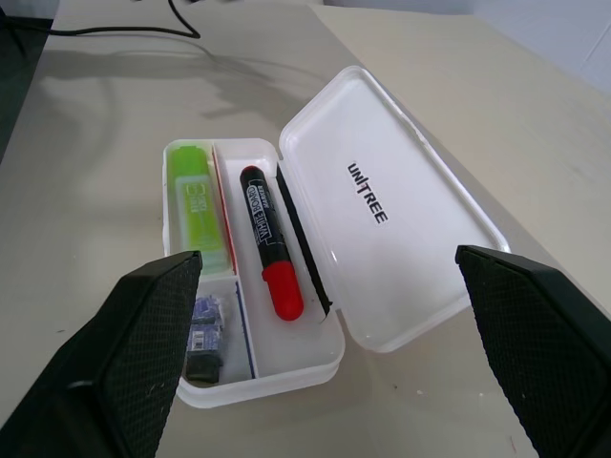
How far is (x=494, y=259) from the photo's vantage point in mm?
86

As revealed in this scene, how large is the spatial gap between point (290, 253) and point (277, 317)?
0.054 m

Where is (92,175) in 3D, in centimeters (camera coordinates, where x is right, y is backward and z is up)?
(-16.1, -28.8, 4.1)

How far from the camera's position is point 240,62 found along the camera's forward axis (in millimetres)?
456

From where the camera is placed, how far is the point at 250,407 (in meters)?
0.180

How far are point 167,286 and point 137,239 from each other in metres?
0.192

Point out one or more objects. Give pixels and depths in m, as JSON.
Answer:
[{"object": "red marker", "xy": [266, 243], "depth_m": 0.238}, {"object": "lime-green marker", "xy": [197, 204], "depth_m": 0.243}]

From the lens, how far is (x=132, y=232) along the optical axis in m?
0.255

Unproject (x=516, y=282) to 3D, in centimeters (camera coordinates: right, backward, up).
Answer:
(4.3, -7.5, -1.1)

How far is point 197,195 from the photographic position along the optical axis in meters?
0.248

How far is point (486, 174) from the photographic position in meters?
0.375

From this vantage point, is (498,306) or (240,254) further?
(240,254)

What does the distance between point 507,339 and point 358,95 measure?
208 millimetres

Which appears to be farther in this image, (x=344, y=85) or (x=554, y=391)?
(x=344, y=85)

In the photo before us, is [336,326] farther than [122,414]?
Yes

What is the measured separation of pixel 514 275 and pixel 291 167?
0.220m

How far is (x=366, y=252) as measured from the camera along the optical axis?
0.681ft

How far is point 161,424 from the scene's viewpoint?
2.82 inches
